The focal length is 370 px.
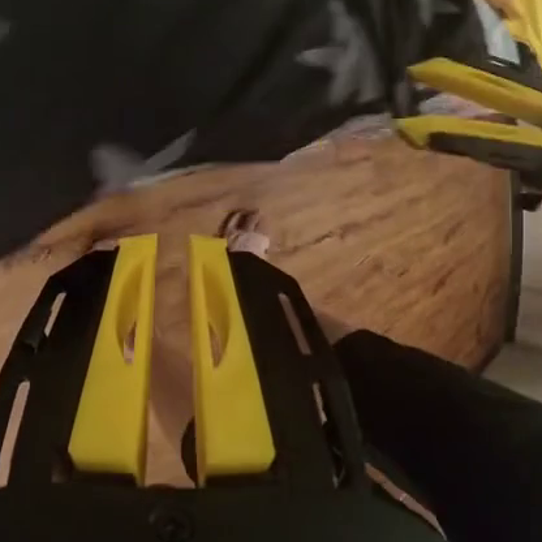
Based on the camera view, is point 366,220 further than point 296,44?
Yes

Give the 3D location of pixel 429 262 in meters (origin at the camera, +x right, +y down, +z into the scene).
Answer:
(0.700, -0.029, 1.576)

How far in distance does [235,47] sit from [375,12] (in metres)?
0.162

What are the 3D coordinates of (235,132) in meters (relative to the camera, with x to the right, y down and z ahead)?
(-0.021, -0.092, 0.234)

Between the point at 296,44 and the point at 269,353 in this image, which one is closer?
the point at 269,353

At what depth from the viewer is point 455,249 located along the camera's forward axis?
1715 millimetres

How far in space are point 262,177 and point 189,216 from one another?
239 mm

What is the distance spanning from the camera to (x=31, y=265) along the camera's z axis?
26.01 inches

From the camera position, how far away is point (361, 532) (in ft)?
0.171

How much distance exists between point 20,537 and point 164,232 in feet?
2.756

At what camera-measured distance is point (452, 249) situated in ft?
5.567

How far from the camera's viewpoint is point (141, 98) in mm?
185

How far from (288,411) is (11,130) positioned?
183 millimetres

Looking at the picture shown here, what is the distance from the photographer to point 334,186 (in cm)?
114.9

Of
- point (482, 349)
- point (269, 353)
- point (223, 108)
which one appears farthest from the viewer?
point (482, 349)

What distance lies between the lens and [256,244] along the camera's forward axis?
930 mm

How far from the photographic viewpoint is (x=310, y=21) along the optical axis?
0.784 ft

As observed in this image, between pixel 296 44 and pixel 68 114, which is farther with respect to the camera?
pixel 296 44

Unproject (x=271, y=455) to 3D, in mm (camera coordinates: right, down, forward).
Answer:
(1, 35, 67)

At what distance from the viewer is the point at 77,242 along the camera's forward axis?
71.6 cm

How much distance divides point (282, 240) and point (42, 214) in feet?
2.918

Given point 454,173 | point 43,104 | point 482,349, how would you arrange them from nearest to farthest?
point 43,104, point 454,173, point 482,349

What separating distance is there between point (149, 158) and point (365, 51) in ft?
0.679
